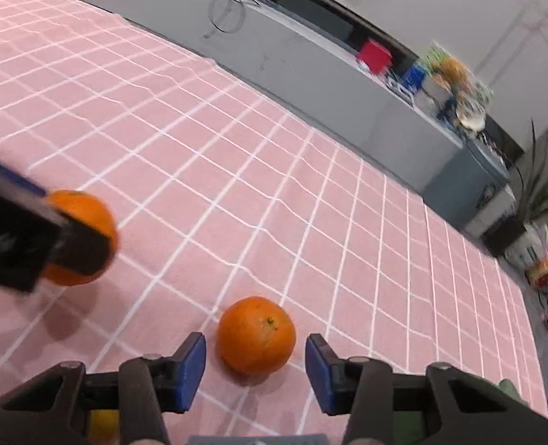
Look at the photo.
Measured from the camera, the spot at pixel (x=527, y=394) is 0.333 m away.
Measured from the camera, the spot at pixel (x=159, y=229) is 0.242 m away.
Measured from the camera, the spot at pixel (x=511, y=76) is 1.445 m away.
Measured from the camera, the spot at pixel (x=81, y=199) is 0.147 m away.
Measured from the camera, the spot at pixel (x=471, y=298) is 0.400 m away.
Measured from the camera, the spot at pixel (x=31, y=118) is 0.249 m away.
